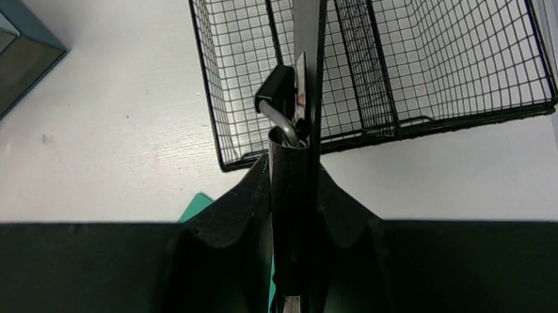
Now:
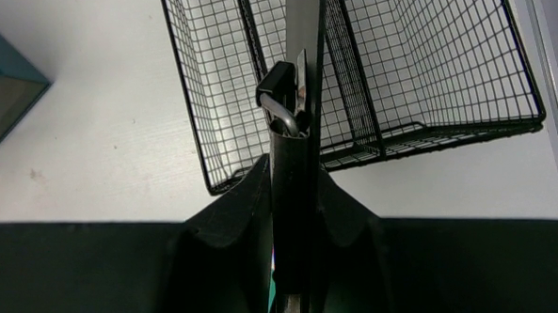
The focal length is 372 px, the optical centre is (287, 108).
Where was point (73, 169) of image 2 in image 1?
[84, 136]
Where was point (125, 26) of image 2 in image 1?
[144, 0]
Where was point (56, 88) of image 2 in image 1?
[72, 56]
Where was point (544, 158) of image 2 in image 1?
[546, 150]
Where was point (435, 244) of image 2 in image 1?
on the gripper
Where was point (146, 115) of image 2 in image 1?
[159, 87]
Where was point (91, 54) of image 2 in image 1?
[109, 25]
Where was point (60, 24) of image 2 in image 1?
out of view
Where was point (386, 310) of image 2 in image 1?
on the gripper
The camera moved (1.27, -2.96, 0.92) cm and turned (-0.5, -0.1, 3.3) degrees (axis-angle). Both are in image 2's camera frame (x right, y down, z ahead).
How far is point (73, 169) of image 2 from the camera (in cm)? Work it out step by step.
Match in image 1: (84, 136)
Lens distortion: small
Without the rotation = (84, 136) rotated by (0.5, 0.1, -3.3) degrees = (87, 144)
Disparity in y = 144 - 169 = -25 px
Pixels from centre = 144 - 108 = 36 px
Depth = (focal length · move down - pixels from centre · move ahead) / disparity = (372 · (-2.96) - 36 · 0.92) / (-25) = (-1101.12 - 33.12) / (-25) = -1134.24 / (-25) = 45.4 cm
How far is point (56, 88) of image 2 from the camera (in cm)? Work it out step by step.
Match in image 1: (72, 56)
Lens distortion: small
Without the rotation = (72, 56) rotated by (0.5, 0.1, -3.3) degrees = (70, 65)
Disparity in y = 65 - 88 = -23 px
Pixels from centre = 65 - 108 = -43 px
Depth = (focal length · move down - pixels from centre · move ahead) / disparity = (372 · (-2.96) - (-43) · 0.92) / (-23) = (-1101.12 - (-39.56)) / (-23) = -1061.56 / (-23) = 46.2 cm
